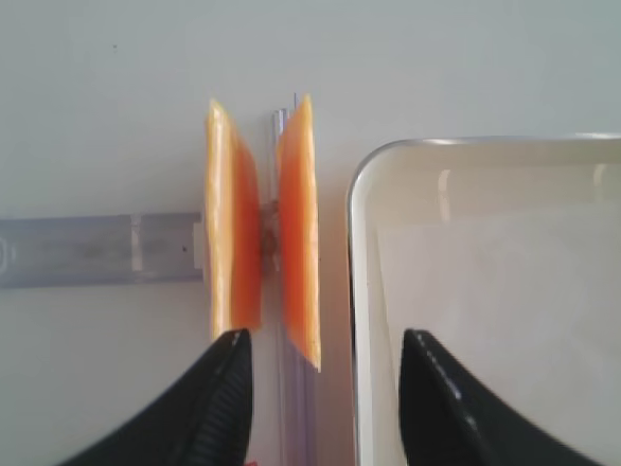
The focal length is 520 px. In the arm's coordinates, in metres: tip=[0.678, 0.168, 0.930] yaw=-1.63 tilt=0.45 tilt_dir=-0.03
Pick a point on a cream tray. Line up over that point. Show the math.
Cream tray: pixel (364, 319)
Spot straight below the gripper: (325, 324)
Gap right in the picture ≈ 0.019 m
Gap up in the picture ≈ -0.006 m
Picture right, in the arm's axes = (cos(yaw), sin(yaw)) = (cos(-1.63), sin(-1.63)) = (-0.059, -0.998)
Picture up, in the arm's axes = (-sin(yaw), cos(yaw)) = (0.998, -0.059)
Move = gap right × picture right + gap up × picture up = 0.019 × (-0.059, -0.998) + (-0.006) × (0.998, -0.059) = (-0.007, -0.019) m
Target = tip + move = (0.678, 0.168) + (-0.007, -0.019) = (0.671, 0.149) m
Distance to move = √((-0.007)² + (-0.019)²) = 0.02025 m
Lined up already (within 0.02 m)? 0.02025 ≥ 0.02, so no
